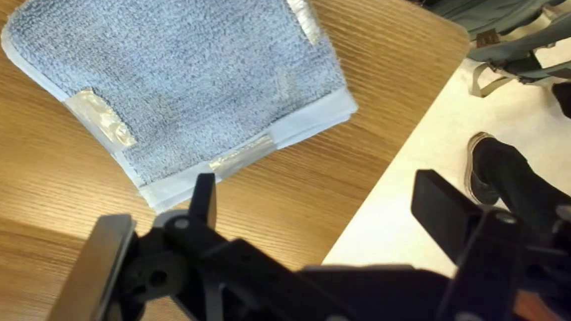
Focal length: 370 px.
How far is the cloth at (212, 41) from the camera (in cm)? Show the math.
Actual size ≈ 16.6 cm
Edges: (72, 111), (290, 3)
Size in the image = √((290 − 72)² + (111 − 3)²) = 243 px
Depth = focal length × actual size / size in the image = 370 × 16.6 / 243 = 25.3 cm
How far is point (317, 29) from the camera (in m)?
0.240
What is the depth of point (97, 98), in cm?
25.5
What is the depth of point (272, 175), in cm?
31.5
